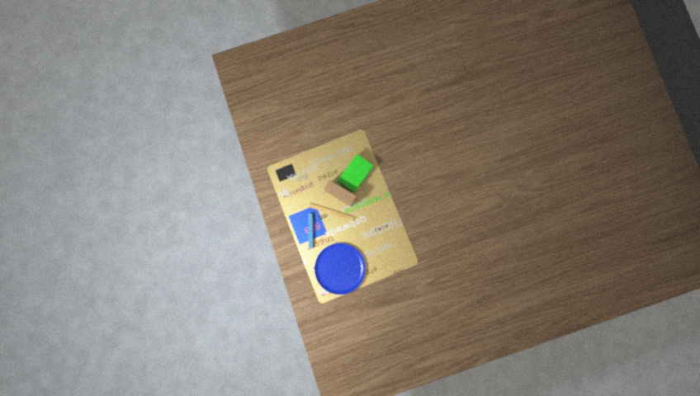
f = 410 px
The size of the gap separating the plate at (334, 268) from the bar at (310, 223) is 0.025 m.
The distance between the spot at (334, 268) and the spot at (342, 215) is 0.154 m.
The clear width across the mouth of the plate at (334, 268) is 0.143 m.
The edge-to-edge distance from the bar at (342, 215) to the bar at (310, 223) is 0.016 m.
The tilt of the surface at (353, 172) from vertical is 90°.
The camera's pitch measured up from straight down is 5°.
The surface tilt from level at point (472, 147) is 0°.
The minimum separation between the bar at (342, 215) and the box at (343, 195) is 0.027 m.
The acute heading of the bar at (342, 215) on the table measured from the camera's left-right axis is 18°.
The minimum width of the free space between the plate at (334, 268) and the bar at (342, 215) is 0.069 m.
